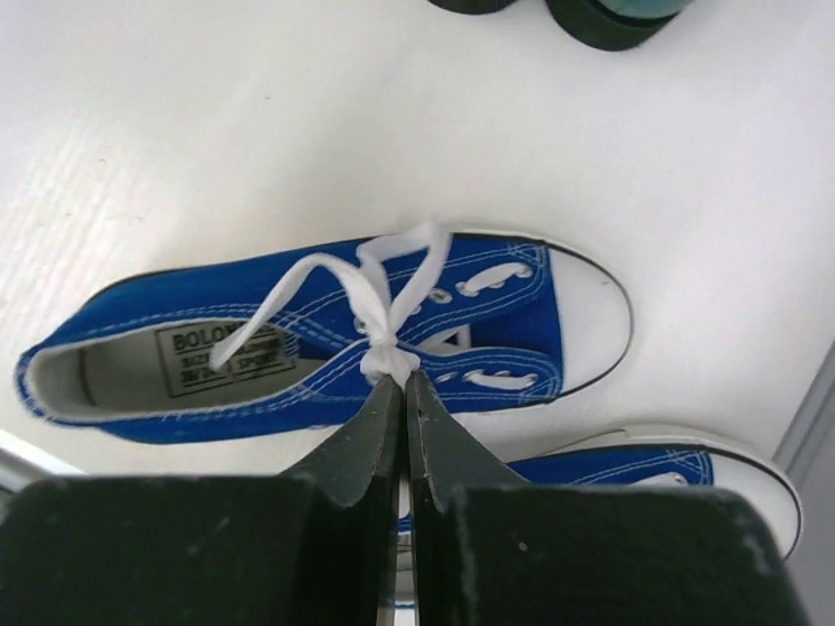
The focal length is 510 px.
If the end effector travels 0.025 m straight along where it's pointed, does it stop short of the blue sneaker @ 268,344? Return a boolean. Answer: true
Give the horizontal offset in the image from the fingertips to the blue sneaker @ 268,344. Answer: left 60 mm
